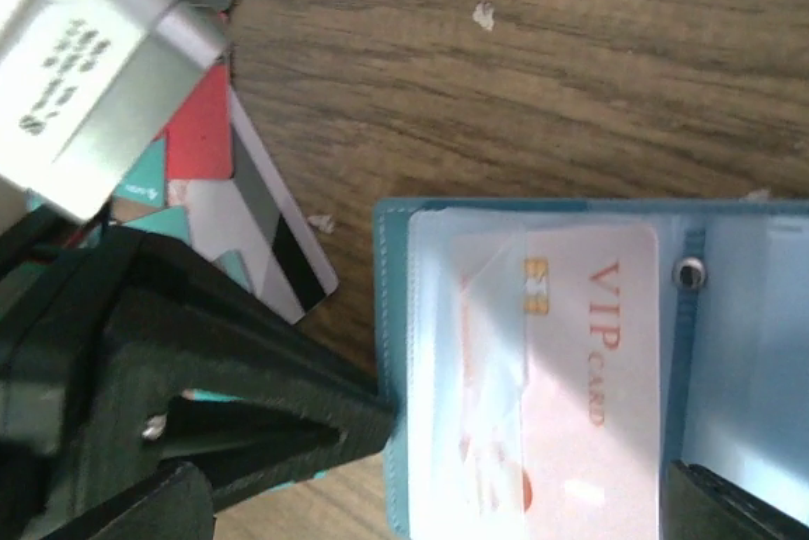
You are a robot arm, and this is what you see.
Query: Would sliding the black-striped card @ 276,243 a little leftward in the image bring it nearer to the white-pink VIP card @ 585,383?
A. no
B. yes
Result: A
Query: With the photo rotated by one half turn, is the black-striped card @ 276,243 to the left or right of the white-pink VIP card @ 585,383?
A. left
B. right
Result: B
Query: Ranking the objects by how close they appear to the image's bottom edge, closest first, does the white-pink VIP card @ 585,383 rank above the black-striped card @ 276,243?
A. yes
B. no
Result: A
